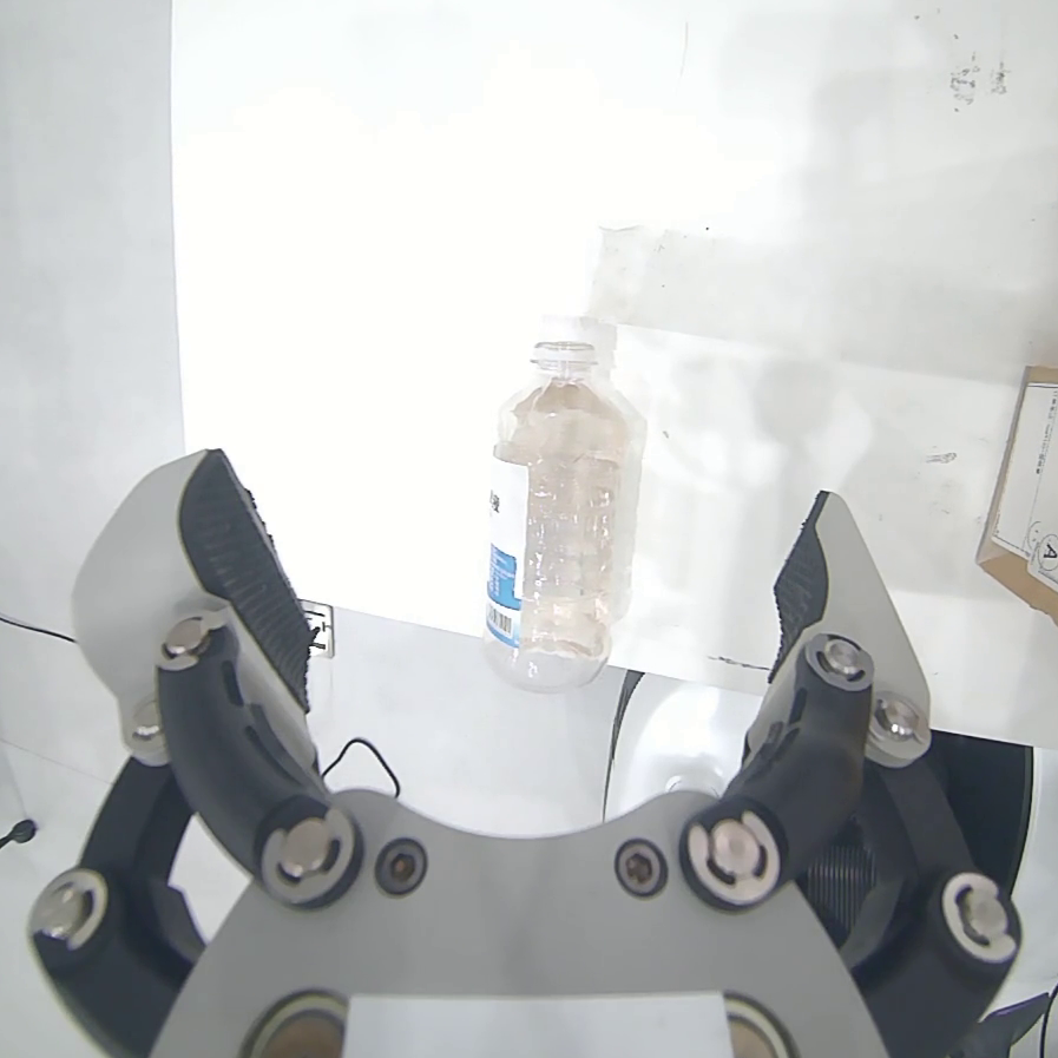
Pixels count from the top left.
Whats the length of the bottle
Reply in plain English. Approximately 18.1cm.
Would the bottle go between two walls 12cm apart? yes
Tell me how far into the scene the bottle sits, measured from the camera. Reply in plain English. The camera is 22.7cm from the bottle.
